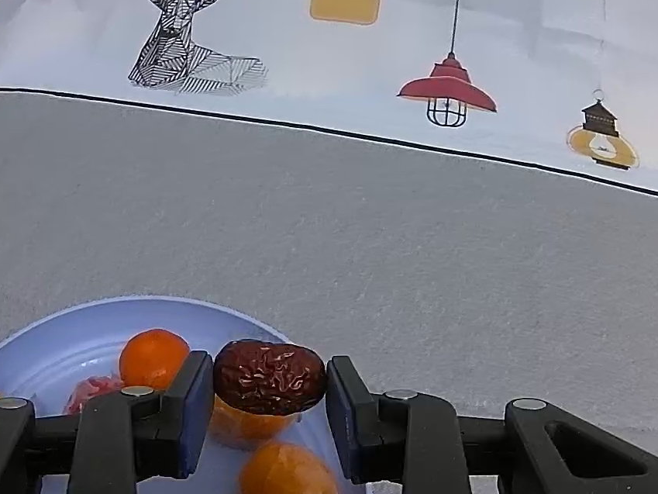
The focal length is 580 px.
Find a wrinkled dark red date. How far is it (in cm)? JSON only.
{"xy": [265, 378], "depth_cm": 13.3}
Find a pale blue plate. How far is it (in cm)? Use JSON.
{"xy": [41, 361], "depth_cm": 27.9}
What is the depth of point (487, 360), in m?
0.290
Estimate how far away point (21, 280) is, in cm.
33.3
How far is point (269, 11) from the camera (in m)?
0.502
